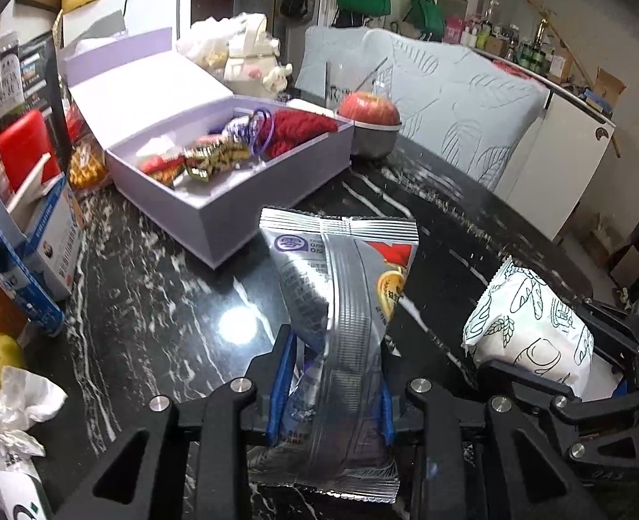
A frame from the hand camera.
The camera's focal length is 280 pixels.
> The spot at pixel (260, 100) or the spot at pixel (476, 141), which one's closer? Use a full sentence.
Between the spot at pixel (476, 141) and the spot at pixel (260, 100), the one more in the foreground is the spot at pixel (260, 100).
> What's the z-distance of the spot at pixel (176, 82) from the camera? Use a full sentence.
The camera sees the spot at pixel (176, 82) at a depth of 13.0 inches.
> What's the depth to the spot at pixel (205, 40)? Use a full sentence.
The estimated depth of the spot at pixel (205, 40) from the camera is 14.5 inches.
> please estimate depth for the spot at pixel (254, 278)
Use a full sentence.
The estimated depth of the spot at pixel (254, 278) from the camera is 8.1 inches.
